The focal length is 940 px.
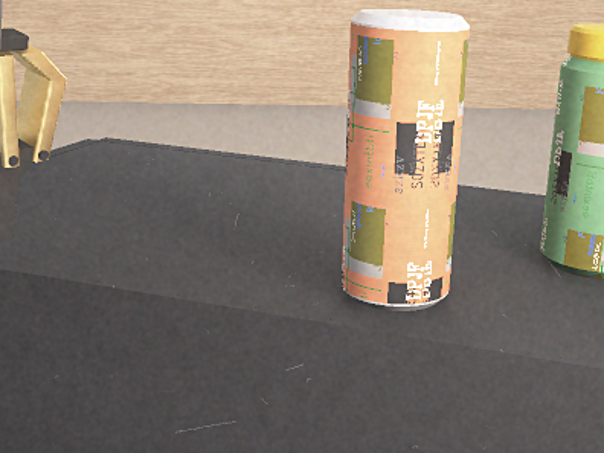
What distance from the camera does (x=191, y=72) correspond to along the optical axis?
2742 millimetres

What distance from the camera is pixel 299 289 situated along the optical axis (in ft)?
1.526

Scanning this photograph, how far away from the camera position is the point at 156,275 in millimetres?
480

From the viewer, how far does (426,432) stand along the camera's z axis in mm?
420

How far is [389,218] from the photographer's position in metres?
0.423
